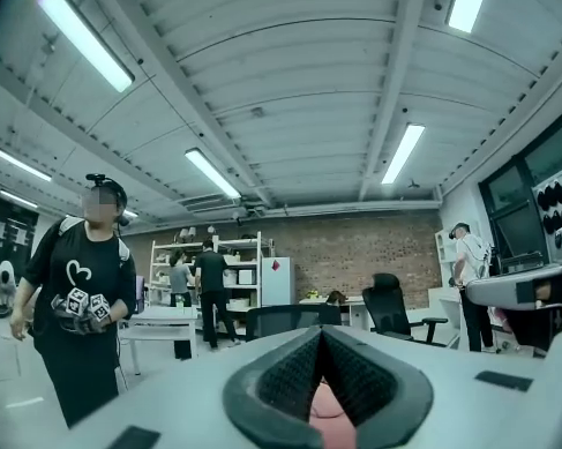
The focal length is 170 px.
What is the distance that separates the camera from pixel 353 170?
2.691 meters

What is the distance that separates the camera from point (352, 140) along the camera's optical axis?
6.821 ft

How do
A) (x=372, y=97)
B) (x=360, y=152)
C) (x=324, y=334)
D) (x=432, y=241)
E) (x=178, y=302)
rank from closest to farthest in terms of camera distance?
(x=324, y=334) → (x=372, y=97) → (x=178, y=302) → (x=360, y=152) → (x=432, y=241)

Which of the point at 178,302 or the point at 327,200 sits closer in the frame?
the point at 178,302

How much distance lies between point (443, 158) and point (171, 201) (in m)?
5.178

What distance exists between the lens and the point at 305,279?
11.010 ft

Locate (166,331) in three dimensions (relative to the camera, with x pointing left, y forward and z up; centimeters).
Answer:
(117.2, 144.1, -101.1)

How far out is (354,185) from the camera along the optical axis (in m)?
3.103

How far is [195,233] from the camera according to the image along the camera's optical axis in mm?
3918

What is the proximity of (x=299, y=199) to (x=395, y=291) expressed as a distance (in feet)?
9.183

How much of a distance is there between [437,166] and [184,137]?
13.061 ft

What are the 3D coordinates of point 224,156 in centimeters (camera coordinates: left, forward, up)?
(77.7, 230.6, 91.3)

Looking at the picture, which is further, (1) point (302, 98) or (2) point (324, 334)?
(1) point (302, 98)

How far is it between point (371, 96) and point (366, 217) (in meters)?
2.464

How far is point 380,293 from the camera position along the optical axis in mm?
1279

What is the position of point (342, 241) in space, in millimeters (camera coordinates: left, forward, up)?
(-1239, 3378, -351)

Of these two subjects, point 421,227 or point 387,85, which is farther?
point 421,227

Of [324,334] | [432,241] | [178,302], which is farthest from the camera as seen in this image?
[432,241]

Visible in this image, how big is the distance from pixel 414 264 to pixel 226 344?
383.3cm

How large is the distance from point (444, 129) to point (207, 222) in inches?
189.84

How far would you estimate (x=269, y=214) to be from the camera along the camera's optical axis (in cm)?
372.5

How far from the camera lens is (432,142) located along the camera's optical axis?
5.832 feet

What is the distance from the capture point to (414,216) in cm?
308.3
